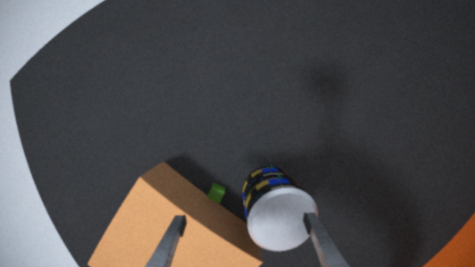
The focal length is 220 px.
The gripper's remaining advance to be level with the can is 1.7 inches.
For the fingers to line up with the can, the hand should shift 1.2 inches right.
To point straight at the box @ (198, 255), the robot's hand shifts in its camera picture down.
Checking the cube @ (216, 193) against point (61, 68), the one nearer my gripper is the cube @ (216, 193).
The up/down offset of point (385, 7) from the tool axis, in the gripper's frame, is 9.7 inches up.
